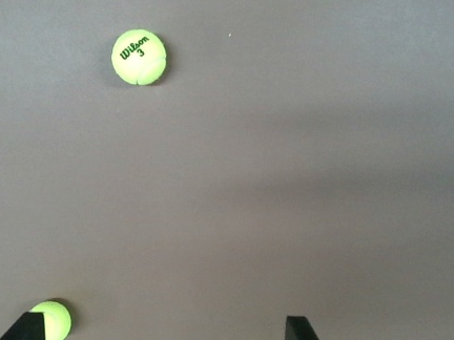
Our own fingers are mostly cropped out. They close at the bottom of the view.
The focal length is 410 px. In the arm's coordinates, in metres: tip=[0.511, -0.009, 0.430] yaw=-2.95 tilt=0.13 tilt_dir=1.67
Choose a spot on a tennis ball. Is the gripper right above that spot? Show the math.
Tennis ball: pixel (138, 55)
Spot straight below the gripper: (187, 162)
Error right in the picture ≈ -0.057 m
Error up in the picture ≈ 0.143 m
Picture right, in the arm's axes = (cos(yaw), sin(yaw)) = (cos(-2.95), sin(-2.95)) = (-0.982, -0.190)
Picture up, in the arm's axes = (-sin(yaw), cos(yaw)) = (0.190, -0.982)
Move = error right × picture right + error up × picture up = -0.057 × (-0.982, -0.190) + 0.143 × (0.190, -0.982) = (0.083, -0.130) m
Target = tip + move = (0.511, -0.009) + (0.083, -0.130) = (0.594, -0.139) m
Length of the move = √(0.083² + (-0.130)²) = 0.154 m
Lined up (within 0.02 m)? 0.154 ≥ 0.02, so no
